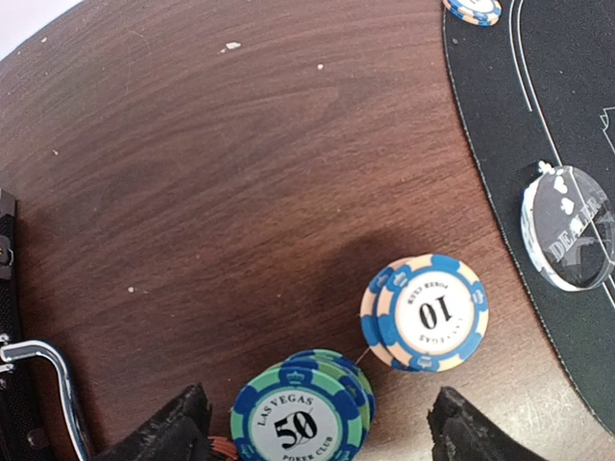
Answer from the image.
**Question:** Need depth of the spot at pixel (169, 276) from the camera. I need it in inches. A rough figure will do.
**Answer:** 5

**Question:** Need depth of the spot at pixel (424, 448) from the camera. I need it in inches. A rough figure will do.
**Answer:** 4

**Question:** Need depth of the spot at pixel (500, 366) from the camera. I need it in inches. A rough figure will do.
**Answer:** 5

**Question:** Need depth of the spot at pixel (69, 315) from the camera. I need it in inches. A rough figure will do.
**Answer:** 5

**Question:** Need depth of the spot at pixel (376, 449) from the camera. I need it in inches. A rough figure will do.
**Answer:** 4

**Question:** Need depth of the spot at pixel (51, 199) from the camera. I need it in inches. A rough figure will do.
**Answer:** 6

